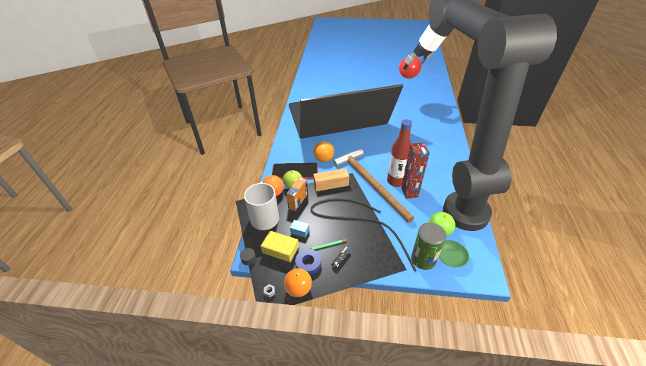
[request] The box near x=297, y=194 to the block near x=330, y=179, how far in cm?
[reply] Measured in 3D, the distance from the box near x=297, y=194 to the block near x=330, y=179 is 13 cm.
[request] What is the distance between the camera and the block near x=330, y=179 in cm?
[reply] The distance between the lens and the block near x=330, y=179 is 111 cm.
[request] The spot at pixel x=435, y=204 is how far from the spot at pixel x=372, y=235 in cm?
[reply] Taking depth into account, the spot at pixel x=372, y=235 and the spot at pixel x=435, y=204 are 24 cm apart.
[request] Give me the range from the camera to the box near x=297, y=194. Measure in cm.
[reply] The scene depth at the box near x=297, y=194 is 105 cm.
[request] distance camera the spot at pixel x=318, y=198
Measure in cm.
[reply] The camera is separated from the spot at pixel x=318, y=198 by 111 cm.
[request] Which object has the greater depth, the spot at pixel x=494, y=47 or the spot at pixel x=455, y=14?
[reply] Of the spot at pixel x=494, y=47 and the spot at pixel x=455, y=14, the one farther from the camera is the spot at pixel x=455, y=14.
[request] In terms of distance to the camera, which is greater: the spot at pixel x=435, y=204 or the spot at pixel x=602, y=338?
[reply] Comparing how far the spot at pixel x=435, y=204 and the spot at pixel x=602, y=338 are from the camera, the farther is the spot at pixel x=435, y=204.
[request] I'd like the distance from the camera to the spot at pixel x=146, y=191. Measure in cm.
[reply] From the lens, the spot at pixel x=146, y=191 is about 200 cm away.
